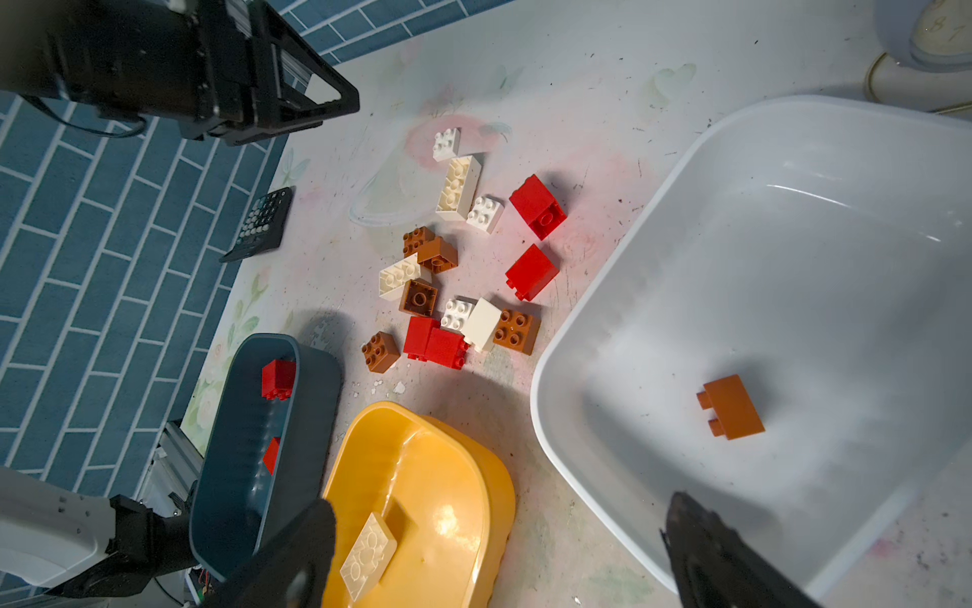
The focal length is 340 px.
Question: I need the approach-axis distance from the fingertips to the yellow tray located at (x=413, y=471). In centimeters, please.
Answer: 17.8 cm

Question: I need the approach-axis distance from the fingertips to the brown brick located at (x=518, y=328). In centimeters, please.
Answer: 20.4 cm

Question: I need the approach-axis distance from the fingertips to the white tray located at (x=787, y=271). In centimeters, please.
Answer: 15.3 cm

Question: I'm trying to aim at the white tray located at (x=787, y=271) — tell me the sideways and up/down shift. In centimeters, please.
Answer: right by 19.9 cm, up by 1.0 cm

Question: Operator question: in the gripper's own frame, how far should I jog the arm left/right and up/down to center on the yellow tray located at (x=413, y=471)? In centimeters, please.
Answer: left by 7.7 cm, down by 19.5 cm

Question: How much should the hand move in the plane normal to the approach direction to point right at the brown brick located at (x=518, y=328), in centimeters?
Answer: right by 2.5 cm, down by 5.7 cm

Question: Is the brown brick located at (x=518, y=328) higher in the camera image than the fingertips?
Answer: yes

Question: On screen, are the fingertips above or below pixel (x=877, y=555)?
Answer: above

